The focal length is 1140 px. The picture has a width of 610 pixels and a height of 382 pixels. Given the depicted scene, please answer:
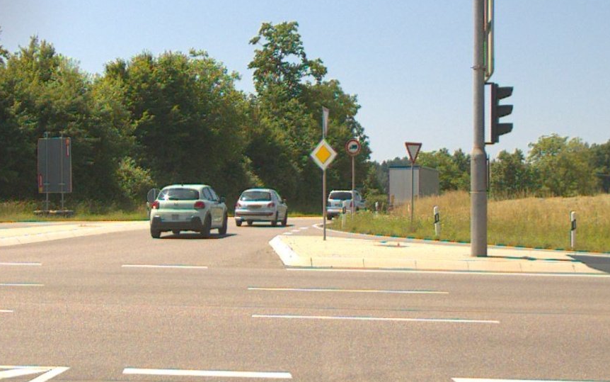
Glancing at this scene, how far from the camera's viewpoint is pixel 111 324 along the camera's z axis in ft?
43.2

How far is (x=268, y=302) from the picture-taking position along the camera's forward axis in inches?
629

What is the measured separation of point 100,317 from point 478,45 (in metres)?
12.4

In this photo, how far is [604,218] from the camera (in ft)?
118

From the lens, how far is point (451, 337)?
42.1ft

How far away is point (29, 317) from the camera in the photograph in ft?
44.6

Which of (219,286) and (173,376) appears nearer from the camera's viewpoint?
(173,376)

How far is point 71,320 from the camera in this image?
13348 mm

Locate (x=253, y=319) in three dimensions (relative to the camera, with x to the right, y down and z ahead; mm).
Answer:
(-622, 1490, 13848)

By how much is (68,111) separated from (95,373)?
6243 centimetres

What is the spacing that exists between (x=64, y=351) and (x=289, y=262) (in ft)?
38.6

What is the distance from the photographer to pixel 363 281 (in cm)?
1935

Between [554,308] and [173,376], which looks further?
[554,308]

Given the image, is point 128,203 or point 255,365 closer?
point 255,365

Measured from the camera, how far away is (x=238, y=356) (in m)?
11.1

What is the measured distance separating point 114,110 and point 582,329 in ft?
199

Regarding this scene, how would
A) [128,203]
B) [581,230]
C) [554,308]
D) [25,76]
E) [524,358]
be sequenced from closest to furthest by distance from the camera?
[524,358]
[554,308]
[581,230]
[25,76]
[128,203]

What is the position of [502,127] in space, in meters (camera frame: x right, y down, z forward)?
(3.97, -1.22, 23.67)

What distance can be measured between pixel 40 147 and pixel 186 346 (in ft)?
163

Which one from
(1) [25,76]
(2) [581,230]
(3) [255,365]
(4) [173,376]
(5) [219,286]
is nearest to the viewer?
(4) [173,376]

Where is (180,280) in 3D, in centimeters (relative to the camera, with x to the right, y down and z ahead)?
(-205, 140, 1875)

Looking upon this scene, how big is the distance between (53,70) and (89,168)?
21.1ft

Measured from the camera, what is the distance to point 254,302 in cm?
1585
